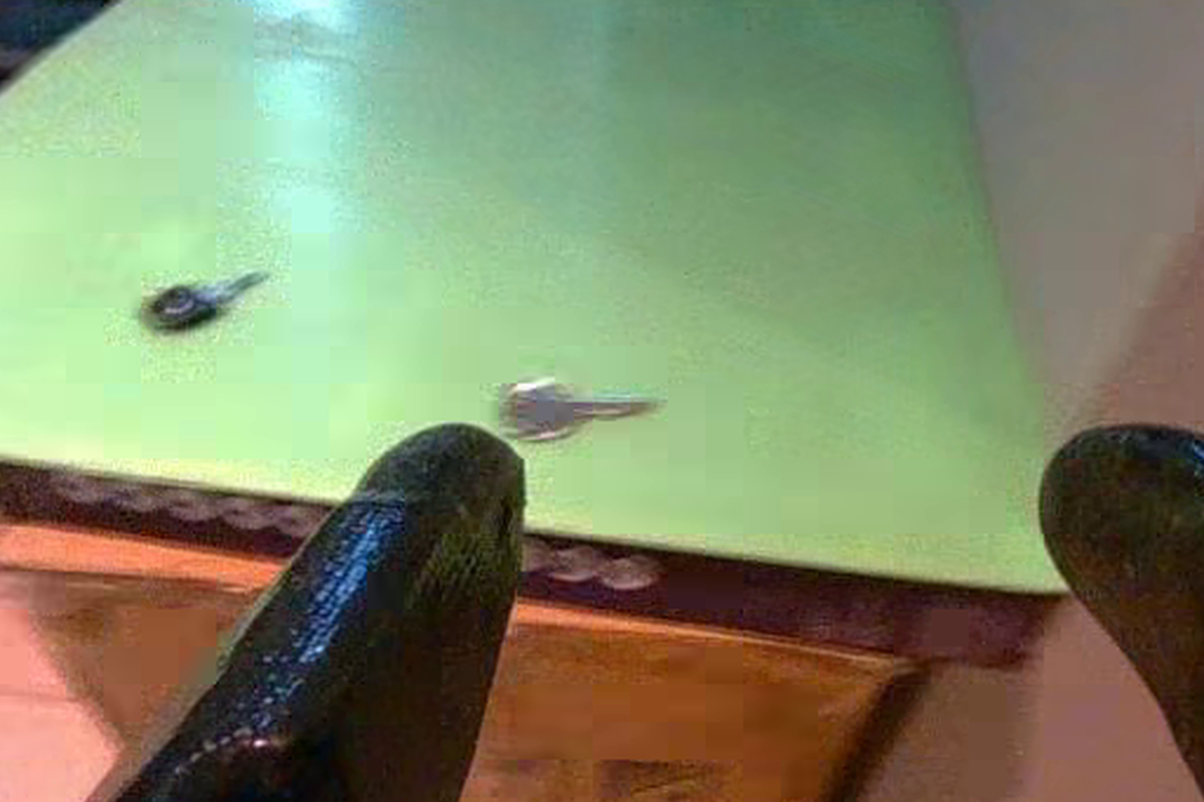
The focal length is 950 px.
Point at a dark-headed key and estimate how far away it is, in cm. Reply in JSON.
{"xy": [198, 302], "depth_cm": 33.3}
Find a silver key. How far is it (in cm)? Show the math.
Location: (560, 410)
Edge pixels: (499, 410), (652, 410)
Apparent size = 652 - 499 = 153 px
Real size ≈ 5.2 cm
Depth = focal length · real size / apparent size = 950 · 5.2 / 153 = 32.3 cm
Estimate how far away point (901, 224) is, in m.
0.435
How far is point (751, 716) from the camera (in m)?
0.341
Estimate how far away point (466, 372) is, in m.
0.333
